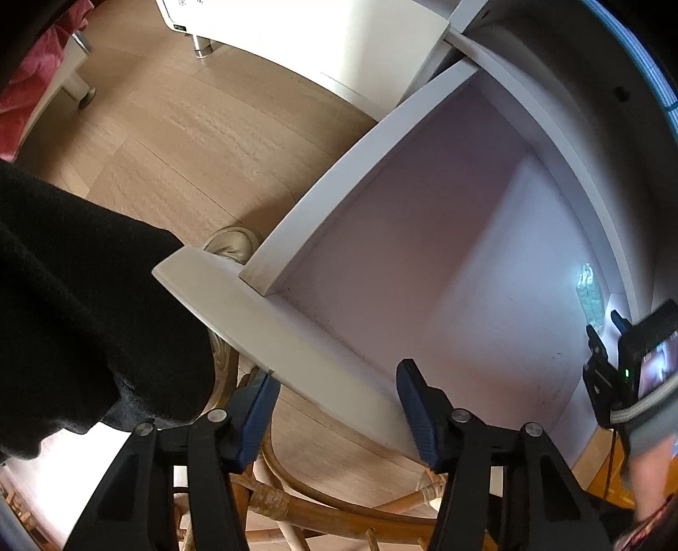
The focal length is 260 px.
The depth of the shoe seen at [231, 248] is 30.1 cm.
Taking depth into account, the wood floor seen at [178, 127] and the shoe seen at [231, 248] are 29.2 cm apart.
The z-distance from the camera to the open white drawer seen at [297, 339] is 10.3 cm.
